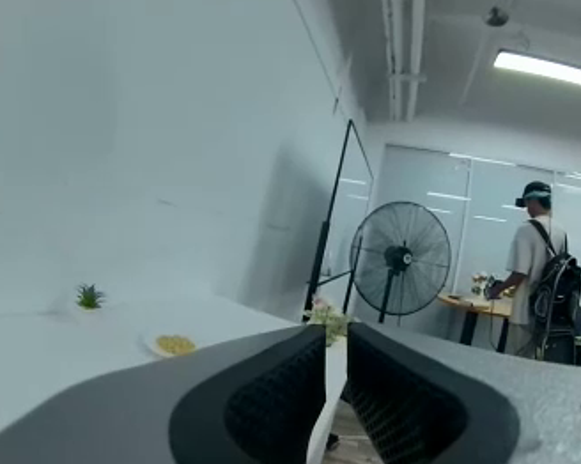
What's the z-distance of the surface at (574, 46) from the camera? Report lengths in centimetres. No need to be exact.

153

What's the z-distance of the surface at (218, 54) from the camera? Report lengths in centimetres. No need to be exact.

81

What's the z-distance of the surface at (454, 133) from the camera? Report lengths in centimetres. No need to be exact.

295

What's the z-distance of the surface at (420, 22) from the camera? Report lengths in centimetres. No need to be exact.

152

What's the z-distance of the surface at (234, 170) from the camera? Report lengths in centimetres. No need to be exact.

109

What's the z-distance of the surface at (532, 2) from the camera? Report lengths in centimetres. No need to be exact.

147

